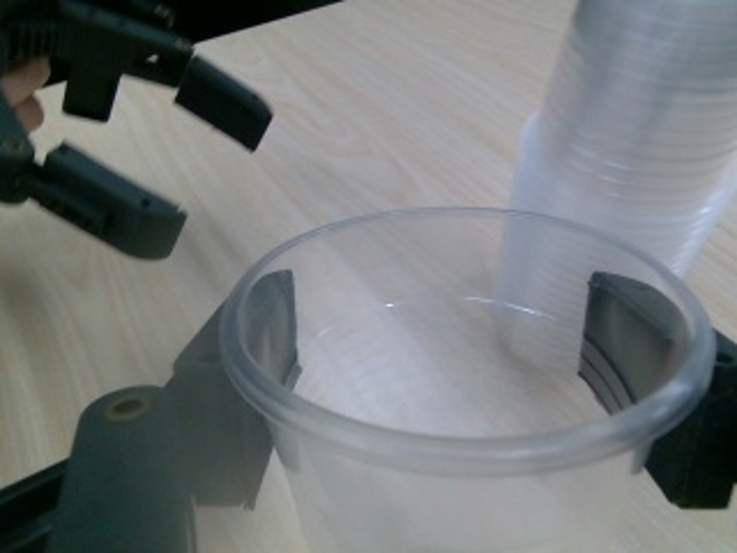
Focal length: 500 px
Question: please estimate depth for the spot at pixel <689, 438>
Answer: ~7.1 cm

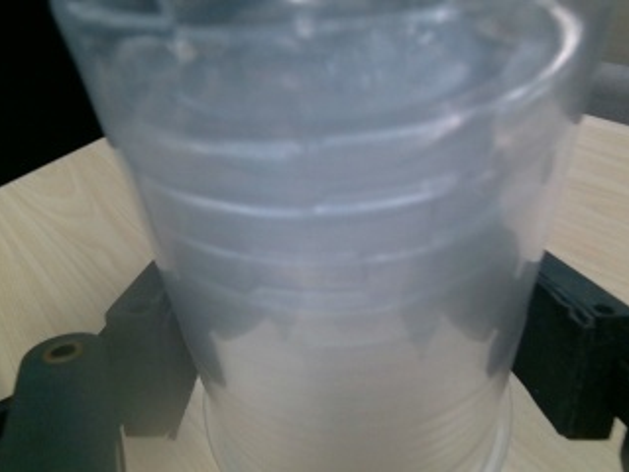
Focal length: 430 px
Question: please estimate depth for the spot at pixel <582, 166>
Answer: ~31.4 cm

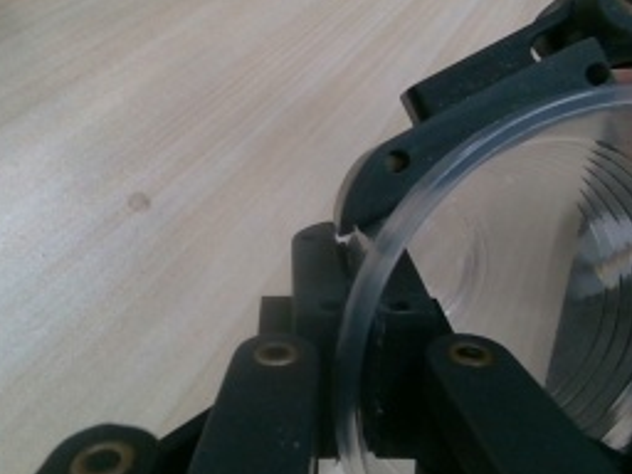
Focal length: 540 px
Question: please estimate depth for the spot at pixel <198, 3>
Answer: ~19.8 cm

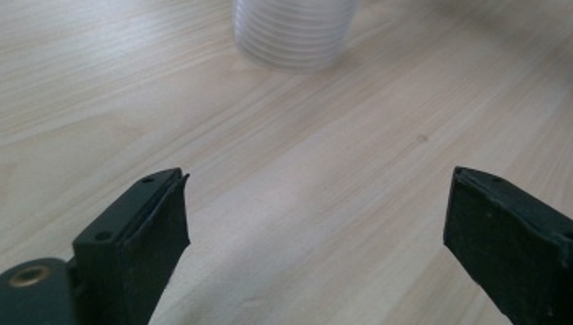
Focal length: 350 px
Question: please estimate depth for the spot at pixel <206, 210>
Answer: ~15.1 cm

